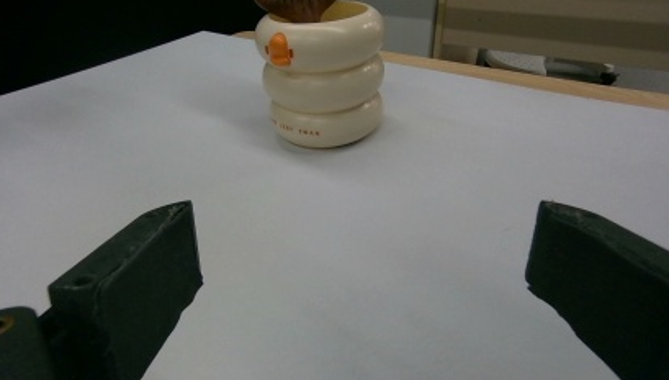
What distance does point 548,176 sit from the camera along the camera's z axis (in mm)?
259

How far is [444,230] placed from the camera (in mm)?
222

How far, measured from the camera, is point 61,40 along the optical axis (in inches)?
32.09

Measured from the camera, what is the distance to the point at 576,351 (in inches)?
6.27

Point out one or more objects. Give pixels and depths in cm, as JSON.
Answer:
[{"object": "cup", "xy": [323, 71], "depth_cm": 25.9}]

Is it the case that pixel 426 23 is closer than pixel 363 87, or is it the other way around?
pixel 363 87

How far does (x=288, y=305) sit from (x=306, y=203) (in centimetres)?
8.1

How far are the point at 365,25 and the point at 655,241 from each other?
0.740 ft

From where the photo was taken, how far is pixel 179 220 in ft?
0.256

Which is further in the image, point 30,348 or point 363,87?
point 363,87

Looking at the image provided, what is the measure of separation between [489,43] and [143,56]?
4.111 ft

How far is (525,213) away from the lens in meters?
0.229

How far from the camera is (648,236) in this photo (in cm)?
20.9

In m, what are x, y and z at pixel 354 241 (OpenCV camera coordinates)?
(0.012, 0.032, 0.219)

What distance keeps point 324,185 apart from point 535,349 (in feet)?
0.532

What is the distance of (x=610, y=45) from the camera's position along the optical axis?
114.7 centimetres

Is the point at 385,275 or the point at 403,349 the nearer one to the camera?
the point at 403,349

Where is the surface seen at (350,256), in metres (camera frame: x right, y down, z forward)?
(0.010, 0.039, 0.210)
